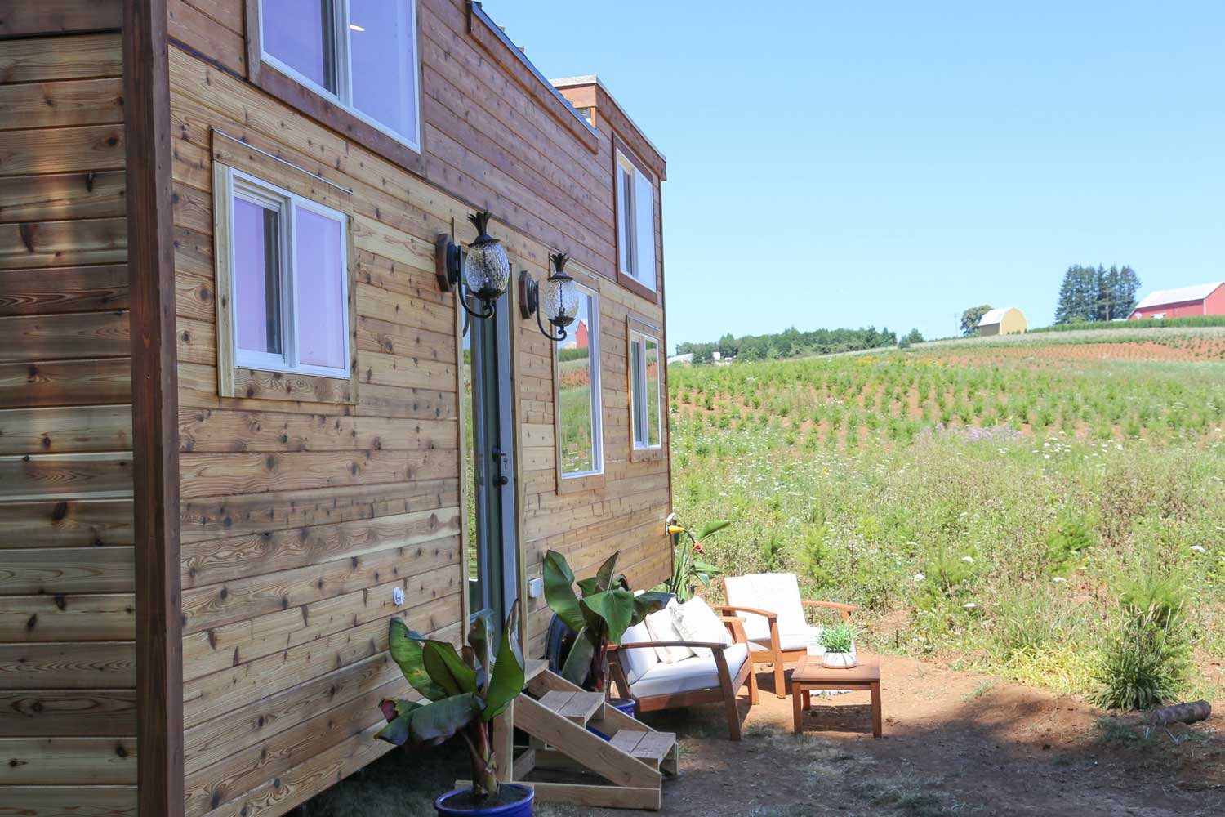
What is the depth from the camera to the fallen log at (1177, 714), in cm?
601.6
